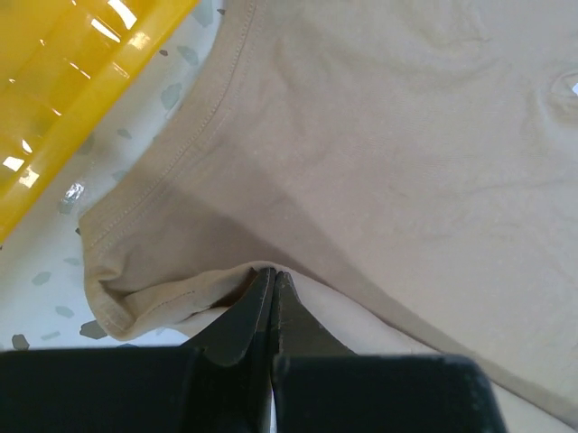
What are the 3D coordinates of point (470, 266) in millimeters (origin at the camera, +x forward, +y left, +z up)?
(331, -166, -45)

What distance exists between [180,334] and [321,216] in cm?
13.4

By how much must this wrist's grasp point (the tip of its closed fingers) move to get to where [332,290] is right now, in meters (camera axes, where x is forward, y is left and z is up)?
(0.133, -0.038, -0.033)

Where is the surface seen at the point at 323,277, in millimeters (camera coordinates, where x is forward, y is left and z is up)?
(280, -23, -46)

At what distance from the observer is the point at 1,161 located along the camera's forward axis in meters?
0.19

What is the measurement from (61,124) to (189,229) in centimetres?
10.4

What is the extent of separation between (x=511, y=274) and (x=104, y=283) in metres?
0.37

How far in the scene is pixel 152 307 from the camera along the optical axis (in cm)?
22.5

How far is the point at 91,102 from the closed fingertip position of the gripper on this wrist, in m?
0.10

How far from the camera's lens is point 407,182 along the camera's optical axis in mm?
280

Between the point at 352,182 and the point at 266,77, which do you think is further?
the point at 352,182

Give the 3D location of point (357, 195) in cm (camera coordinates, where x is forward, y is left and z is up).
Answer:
(26.8, -4.7, 1.8)

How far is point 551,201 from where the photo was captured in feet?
1.12

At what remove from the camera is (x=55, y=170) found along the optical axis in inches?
5.78

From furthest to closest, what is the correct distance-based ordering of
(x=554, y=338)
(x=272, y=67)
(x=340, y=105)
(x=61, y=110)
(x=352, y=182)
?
(x=554, y=338) → (x=352, y=182) → (x=340, y=105) → (x=272, y=67) → (x=61, y=110)

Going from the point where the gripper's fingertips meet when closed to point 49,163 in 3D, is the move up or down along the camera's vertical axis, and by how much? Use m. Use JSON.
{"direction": "up", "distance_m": 0.048}

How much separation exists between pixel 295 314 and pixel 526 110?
0.31 m

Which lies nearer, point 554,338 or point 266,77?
point 266,77

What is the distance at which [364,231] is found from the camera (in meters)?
0.28

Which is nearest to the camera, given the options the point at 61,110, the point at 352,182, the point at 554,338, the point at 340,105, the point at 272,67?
the point at 61,110

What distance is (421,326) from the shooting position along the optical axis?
0.33m

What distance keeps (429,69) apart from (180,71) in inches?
6.96

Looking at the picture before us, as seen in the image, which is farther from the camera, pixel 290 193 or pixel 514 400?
pixel 514 400

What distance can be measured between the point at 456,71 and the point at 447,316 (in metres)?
0.22

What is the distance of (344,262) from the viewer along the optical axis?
0.28 meters

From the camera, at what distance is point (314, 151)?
0.809 feet

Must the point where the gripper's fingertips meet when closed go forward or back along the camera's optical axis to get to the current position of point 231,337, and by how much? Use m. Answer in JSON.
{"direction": "back", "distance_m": 0.069}
